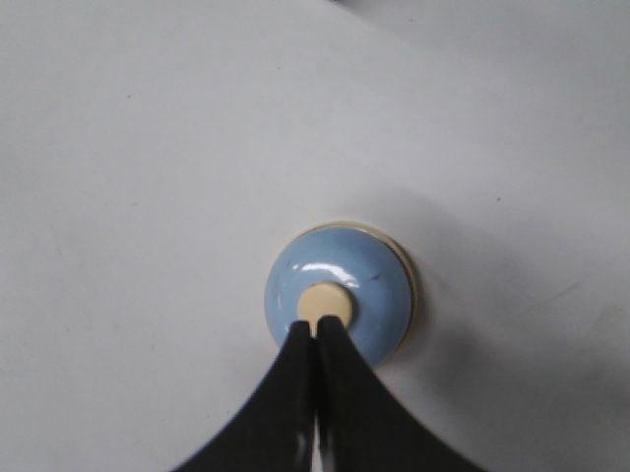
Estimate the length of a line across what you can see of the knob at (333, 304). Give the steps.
True span ≈ 2.0 cm
Opposite edges: (298, 313), (352, 300)
Apparent span = √((352 - 298)² + (313 - 300)²) = 56 px
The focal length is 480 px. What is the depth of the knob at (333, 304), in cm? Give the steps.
Distance from the camera = focal length × true span / apparent span = 480 × 2.0 / 56 = 17.1 cm
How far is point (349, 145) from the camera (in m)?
0.22
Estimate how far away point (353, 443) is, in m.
0.07
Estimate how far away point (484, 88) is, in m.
0.21
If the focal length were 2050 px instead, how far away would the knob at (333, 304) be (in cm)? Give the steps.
Distance from the camera = focal length × true span / apparent span = 2050 × 2.0 / 56 = 73.2 cm
